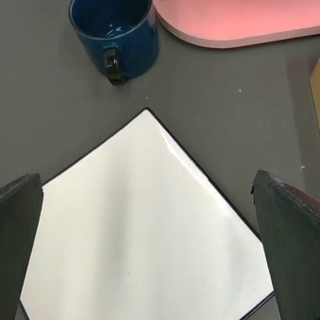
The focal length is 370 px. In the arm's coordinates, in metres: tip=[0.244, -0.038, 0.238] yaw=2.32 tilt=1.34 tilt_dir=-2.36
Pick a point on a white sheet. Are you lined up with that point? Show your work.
White sheet: pixel (139, 275)
Going straight down, the gripper lands at: (182, 259)
Offset right in the image ≈ -0.040 m
Offset up in the image ≈ -0.013 m
Image right, in the arm's axes = (cos(yaw), sin(yaw)) = (cos(2.32), sin(2.32)) = (-0.681, 0.732)
Image up, in the arm's axes = (-sin(yaw), cos(yaw)) = (-0.732, -0.681)
Move = offset right × image right + offset up × image up = -0.040 × (-0.681, 0.732) + (-0.013) × (-0.732, -0.681) = (0.037, -0.020) m
Target = tip + move = (0.244, -0.038) + (0.037, -0.020) = (0.281, -0.058) m
Distance to move = √(0.037² + (-0.020)²) = 0.042 m
Lined up (within 0.02 m)? 0.042 ≥ 0.02, so no
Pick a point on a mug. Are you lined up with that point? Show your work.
Mug: pixel (113, 15)
Going straight down, the gripper lands at: (182, 259)
Offset right in the image ≈ -0.067 m
Offset up in the image ≈ 0.273 m
Image right, in the arm's axes = (cos(yaw), sin(yaw)) = (cos(2.32), sin(2.32)) = (-0.681, 0.732)
Image up, in the arm's axes = (-sin(yaw), cos(yaw)) = (-0.732, -0.681)
Move = offset right × image right + offset up × image up = -0.067 × (-0.681, 0.732) + 0.273 × (-0.732, -0.681) = (-0.154, -0.235) m
Target = tip + move = (0.244, -0.038) + (-0.154, -0.235) = (0.090, -0.273) m
Distance to move = √((-0.154)² + (-0.235)²) = 0.281 m
Lined up (within 0.02 m)? 0.281 ≥ 0.02, so no
